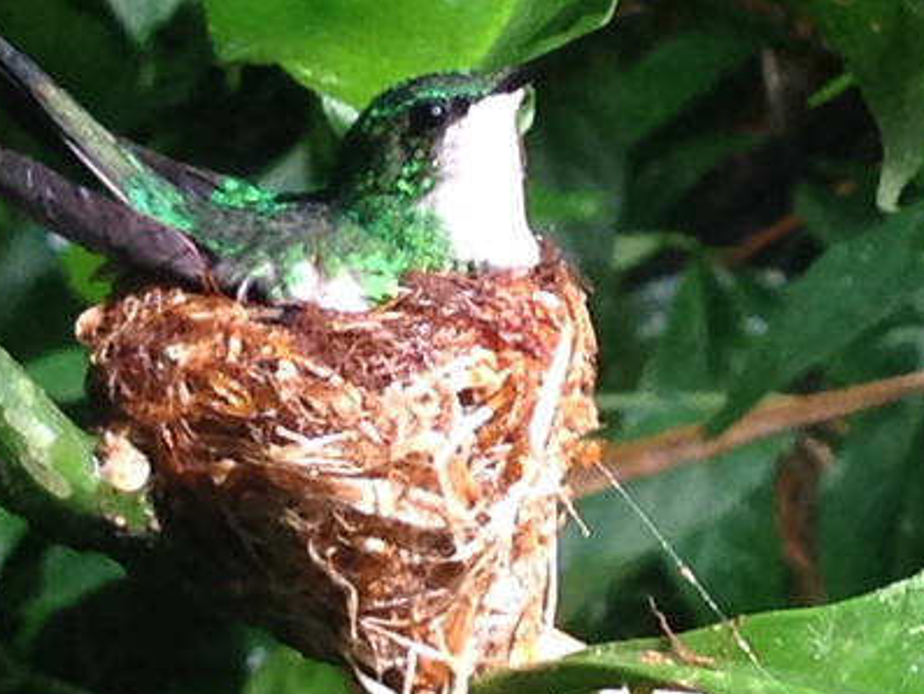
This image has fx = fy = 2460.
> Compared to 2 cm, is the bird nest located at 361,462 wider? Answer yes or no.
Yes.
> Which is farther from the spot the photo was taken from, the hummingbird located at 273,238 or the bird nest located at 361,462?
Farther: the hummingbird
